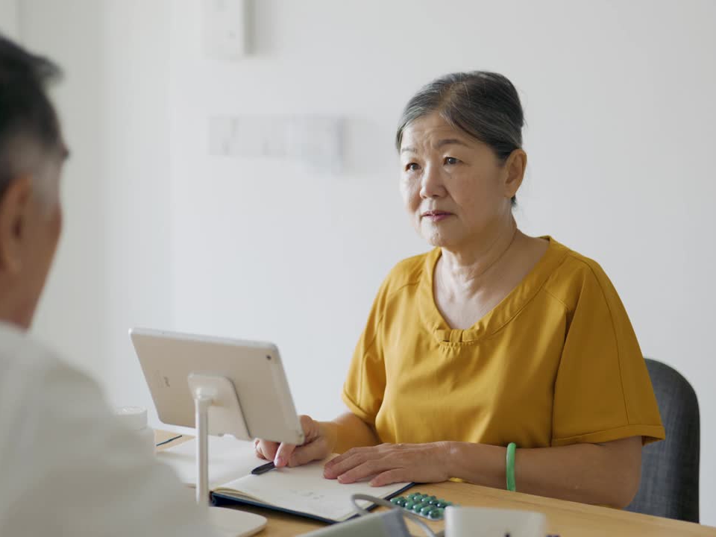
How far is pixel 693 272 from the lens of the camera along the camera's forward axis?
2528 millimetres

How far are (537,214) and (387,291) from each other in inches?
35.0

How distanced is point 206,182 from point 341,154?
59 cm

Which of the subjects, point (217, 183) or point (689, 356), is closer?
point (689, 356)

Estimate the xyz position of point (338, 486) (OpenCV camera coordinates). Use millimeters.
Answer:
(-32, 357, 1531)

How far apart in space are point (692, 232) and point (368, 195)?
1.02 metres

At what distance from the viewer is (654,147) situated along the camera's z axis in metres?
2.56

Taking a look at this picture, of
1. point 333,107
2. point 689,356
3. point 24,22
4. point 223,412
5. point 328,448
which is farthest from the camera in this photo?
point 24,22

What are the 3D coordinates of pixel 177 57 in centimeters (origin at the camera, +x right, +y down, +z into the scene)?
(-66, -77, 341)

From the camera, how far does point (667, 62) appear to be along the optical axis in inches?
99.3

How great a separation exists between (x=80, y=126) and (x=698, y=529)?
10.2 feet

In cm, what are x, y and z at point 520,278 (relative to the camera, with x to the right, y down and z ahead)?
(32, 2, 182)

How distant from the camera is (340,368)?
10.4 ft

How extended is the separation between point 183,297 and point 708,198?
1899 millimetres

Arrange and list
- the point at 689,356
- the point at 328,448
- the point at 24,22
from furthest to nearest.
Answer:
1. the point at 24,22
2. the point at 689,356
3. the point at 328,448

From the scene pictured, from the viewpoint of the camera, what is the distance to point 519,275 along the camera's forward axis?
1.82 meters

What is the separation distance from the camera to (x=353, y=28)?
3041 mm

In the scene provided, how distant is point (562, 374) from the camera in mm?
1711

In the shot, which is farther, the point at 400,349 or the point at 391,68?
the point at 391,68

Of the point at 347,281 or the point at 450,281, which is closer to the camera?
the point at 450,281

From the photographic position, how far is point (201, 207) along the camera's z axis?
135 inches

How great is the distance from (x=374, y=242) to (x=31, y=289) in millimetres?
2203

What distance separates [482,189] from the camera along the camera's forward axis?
71.2 inches
